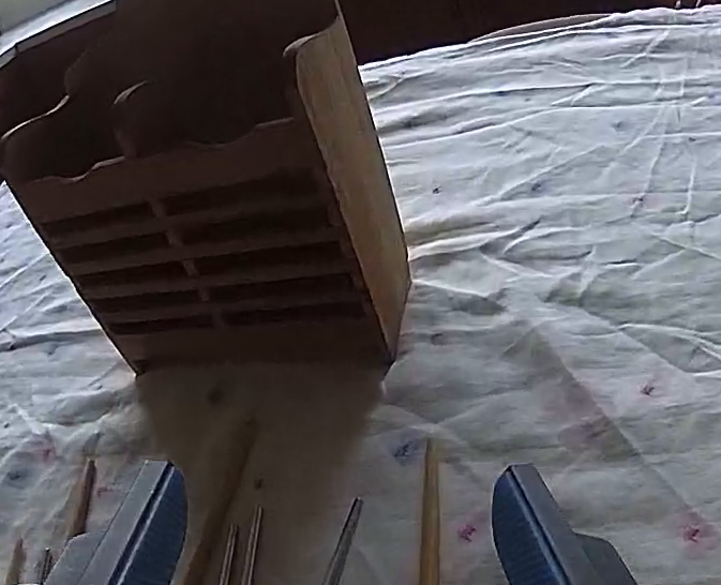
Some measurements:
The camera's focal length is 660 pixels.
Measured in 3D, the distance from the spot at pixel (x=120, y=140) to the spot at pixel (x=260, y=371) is 123 mm.
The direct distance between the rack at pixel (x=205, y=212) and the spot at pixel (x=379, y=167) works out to 81 mm.
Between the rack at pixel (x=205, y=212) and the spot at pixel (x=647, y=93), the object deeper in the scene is the spot at pixel (x=647, y=93).
